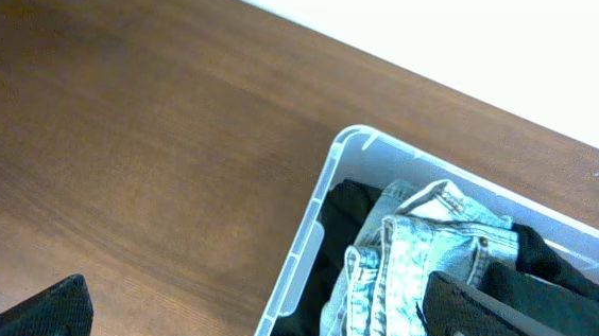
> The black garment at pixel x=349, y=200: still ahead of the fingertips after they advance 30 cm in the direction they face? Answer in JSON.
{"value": false}
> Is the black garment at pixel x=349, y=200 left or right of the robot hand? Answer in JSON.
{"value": "right"}
